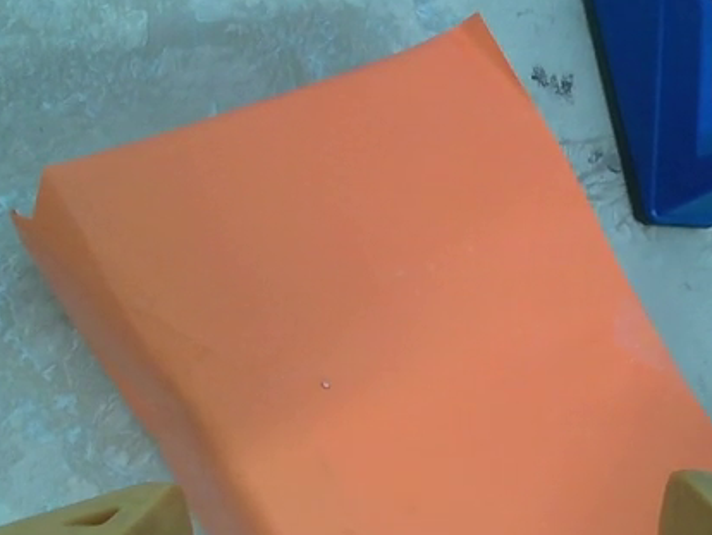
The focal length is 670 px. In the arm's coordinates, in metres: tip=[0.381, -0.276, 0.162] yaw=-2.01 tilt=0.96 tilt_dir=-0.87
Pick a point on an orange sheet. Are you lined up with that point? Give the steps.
Orange sheet: at (349, 289)
Spot straight below the gripper: (255, 514)
Offset right in the image: about 0.019 m
Offset up in the image: about 0.056 m
Image right, in the arm's axes = (cos(yaw), sin(yaw)) = (cos(-2.01), sin(-2.01)) = (-0.425, -0.905)
Image up, in the arm's axes = (-sin(yaw), cos(yaw)) = (0.905, -0.425)
Move = offset right * image right + offset up * image up = 0.019 * (-0.425, -0.905) + 0.056 * (0.905, -0.425) = (0.043, -0.041) m
Target = tip + move = (0.381, -0.276) + (0.043, -0.041) = (0.424, -0.317) m
Length of the move = sqrt(0.043^2 + (-0.041)^2) = 0.059 m
Lined up (within 0.02 m)? 0.059 >= 0.02, so no
